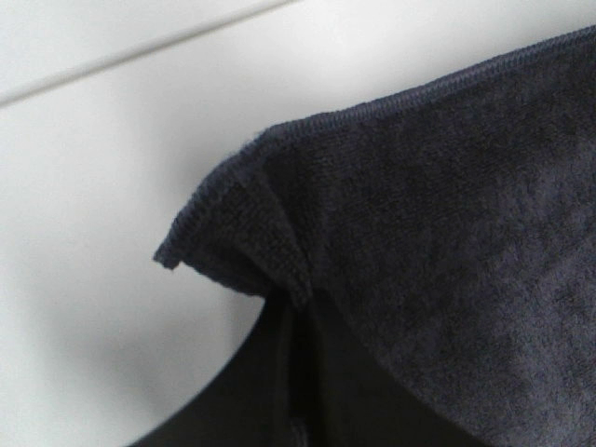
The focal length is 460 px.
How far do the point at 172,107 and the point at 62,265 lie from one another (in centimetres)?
7.8

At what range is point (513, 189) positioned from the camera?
0.193 meters

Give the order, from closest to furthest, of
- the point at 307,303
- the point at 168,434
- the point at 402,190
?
the point at 168,434, the point at 307,303, the point at 402,190

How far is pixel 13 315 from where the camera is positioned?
0.177 meters

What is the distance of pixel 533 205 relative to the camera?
0.195 m

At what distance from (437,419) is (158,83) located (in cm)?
17.6

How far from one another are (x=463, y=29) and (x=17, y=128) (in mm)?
203

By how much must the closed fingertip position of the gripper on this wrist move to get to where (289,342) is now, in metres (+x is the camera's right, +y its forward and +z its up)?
(-0.001, -0.029, 0.004)

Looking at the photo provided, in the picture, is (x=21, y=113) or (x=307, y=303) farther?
(x=21, y=113)

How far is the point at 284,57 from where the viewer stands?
0.208 m

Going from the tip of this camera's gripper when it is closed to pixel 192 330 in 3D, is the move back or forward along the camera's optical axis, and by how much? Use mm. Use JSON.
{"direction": "forward", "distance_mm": 63}

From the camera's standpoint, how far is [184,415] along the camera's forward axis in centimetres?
6.6

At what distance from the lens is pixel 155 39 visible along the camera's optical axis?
0.200 meters

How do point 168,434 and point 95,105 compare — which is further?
point 95,105

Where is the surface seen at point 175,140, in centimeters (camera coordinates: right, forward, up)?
(-5.1, 19.6, 2.7)

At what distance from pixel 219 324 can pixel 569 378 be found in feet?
0.476

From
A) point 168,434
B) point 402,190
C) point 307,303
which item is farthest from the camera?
point 402,190

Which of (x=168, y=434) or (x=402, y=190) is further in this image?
(x=402, y=190)

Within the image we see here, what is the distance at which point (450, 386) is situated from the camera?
17.9 centimetres

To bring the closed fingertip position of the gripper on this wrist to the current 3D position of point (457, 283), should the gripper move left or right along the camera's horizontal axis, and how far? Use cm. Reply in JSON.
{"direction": "right", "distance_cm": 6.5}

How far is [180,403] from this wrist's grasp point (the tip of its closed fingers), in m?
0.087

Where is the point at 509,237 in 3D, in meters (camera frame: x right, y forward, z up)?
(0.089, 0.192, -0.014)

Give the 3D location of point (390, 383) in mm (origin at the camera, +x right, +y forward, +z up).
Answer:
(16, 76, -30)

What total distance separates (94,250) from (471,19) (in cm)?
20.1

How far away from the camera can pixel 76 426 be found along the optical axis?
0.173m

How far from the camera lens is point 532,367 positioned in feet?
0.615

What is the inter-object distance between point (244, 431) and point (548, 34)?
0.240m
